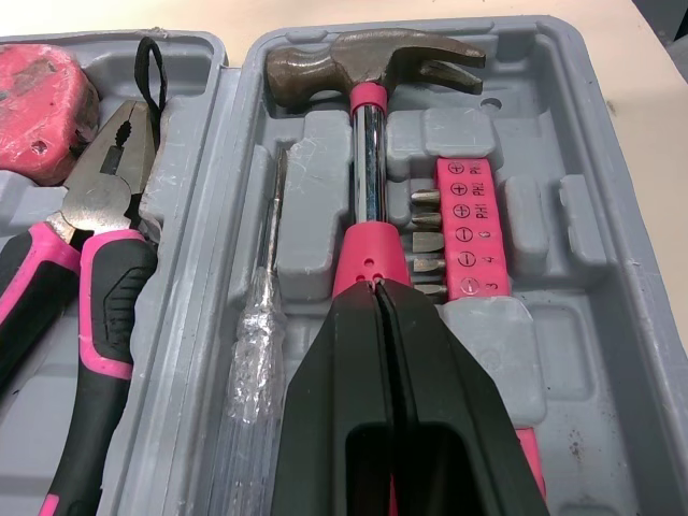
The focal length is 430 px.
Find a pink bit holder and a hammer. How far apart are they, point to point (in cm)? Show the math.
Pink bit holder: at (473, 231), depth ≈ 11.7 cm
Hammer: at (366, 139), depth ≈ 13.2 cm
Gap in the image plane ≈ 4.1 cm
Depth gap = 13.2 - 11.7 = 1.5 cm
Total distance = sqrt(gap in the image plane^2 + depth gap^2) = sqrt(4.1^2 + 1.5^2) = 4.4 cm
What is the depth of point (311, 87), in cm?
15.1
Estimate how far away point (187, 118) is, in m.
0.147
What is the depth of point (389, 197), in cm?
13.3
